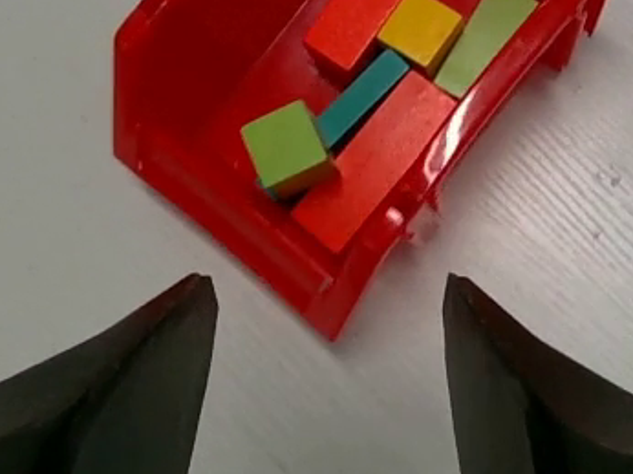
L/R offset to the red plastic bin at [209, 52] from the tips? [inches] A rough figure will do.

Left: 2 in.

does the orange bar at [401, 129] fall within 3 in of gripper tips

No.

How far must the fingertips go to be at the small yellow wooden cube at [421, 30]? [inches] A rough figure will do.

Roughly 6 in.

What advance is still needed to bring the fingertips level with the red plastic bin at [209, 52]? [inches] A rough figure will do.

Roughly 6 in.

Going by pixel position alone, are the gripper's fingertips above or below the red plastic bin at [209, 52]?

Below.

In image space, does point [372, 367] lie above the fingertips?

No.

